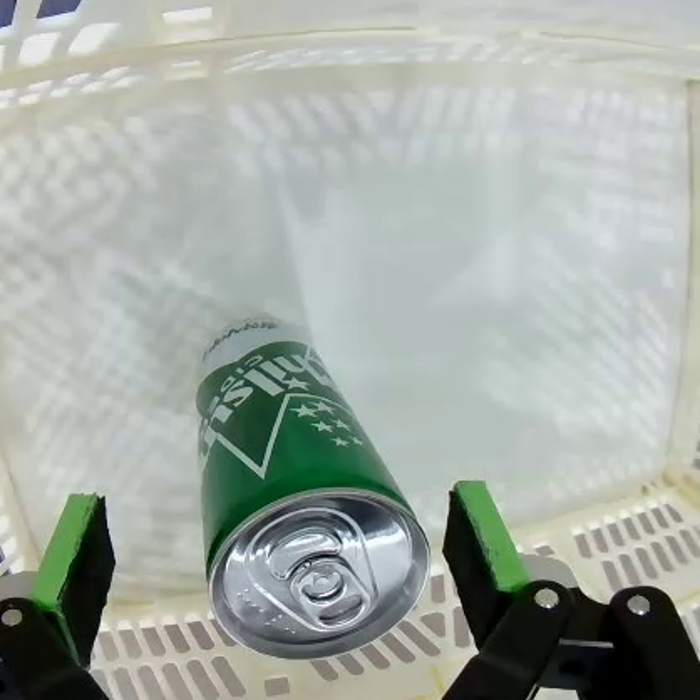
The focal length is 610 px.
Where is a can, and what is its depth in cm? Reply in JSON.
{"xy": [317, 546], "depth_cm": 12.8}
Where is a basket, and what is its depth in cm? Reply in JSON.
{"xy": [506, 158], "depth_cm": 24.1}
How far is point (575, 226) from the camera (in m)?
0.255
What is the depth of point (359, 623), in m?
0.137
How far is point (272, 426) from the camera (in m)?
0.153
